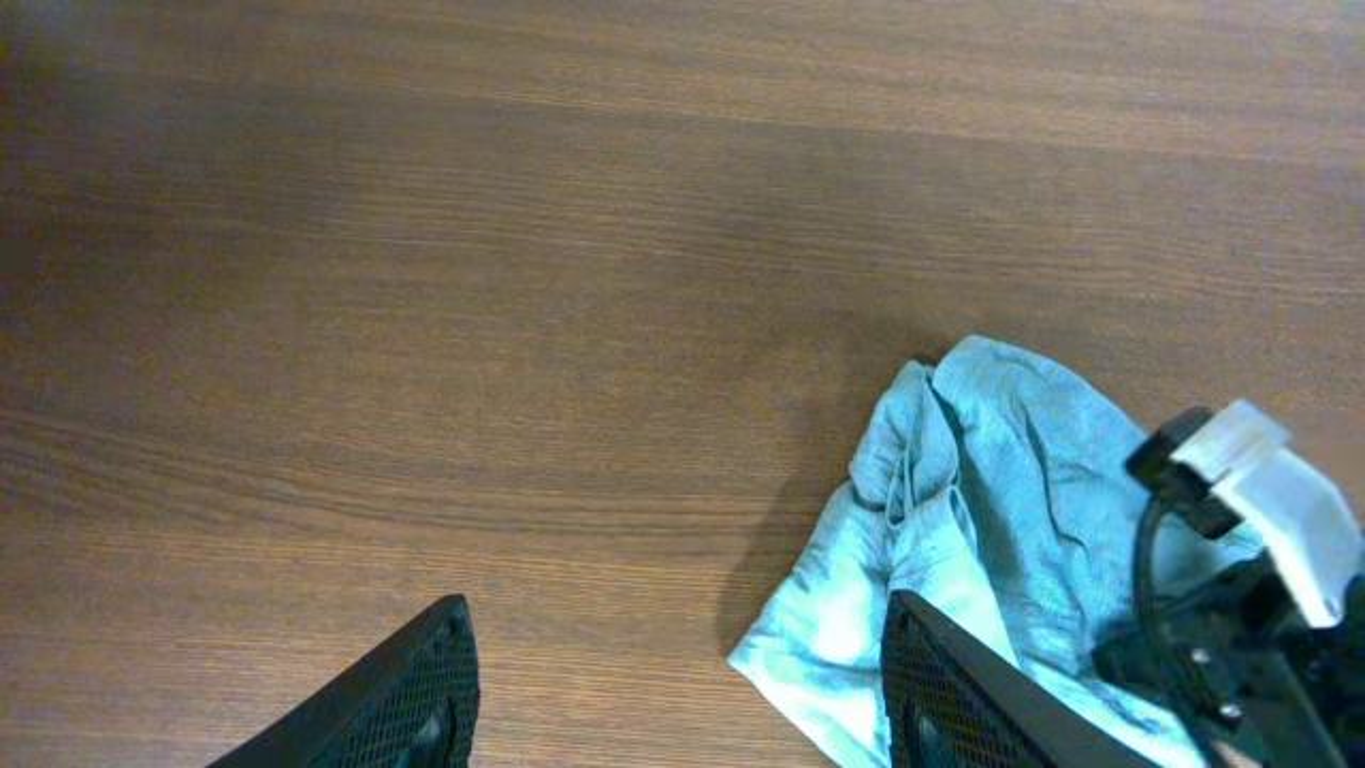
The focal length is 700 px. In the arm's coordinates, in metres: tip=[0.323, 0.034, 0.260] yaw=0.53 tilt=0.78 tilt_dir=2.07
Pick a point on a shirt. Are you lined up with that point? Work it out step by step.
Shirt: pixel (1003, 491)
Spot straight below the gripper: (664, 621)
Offset right in the picture ≈ 0.180 m
Offset up in the picture ≈ 0.067 m
Picture right, in the arm's axes = (cos(yaw), sin(yaw)) = (cos(0.53), sin(0.53)) = (0.863, 0.506)
Picture up, in the arm's axes = (-sin(yaw), cos(yaw)) = (-0.506, 0.863)
Move = offset right × picture right + offset up × picture up = 0.180 × (0.863, 0.506) + 0.067 × (-0.506, 0.863) = (0.121, 0.149) m
Goal = tip + move = (0.323, 0.034) + (0.121, 0.149) = (0.444, 0.183) m
Length of the move = √(0.121² + 0.149²) = 0.192 m
Lined up (within 0.02 m)? 0.192 ≥ 0.02, so no
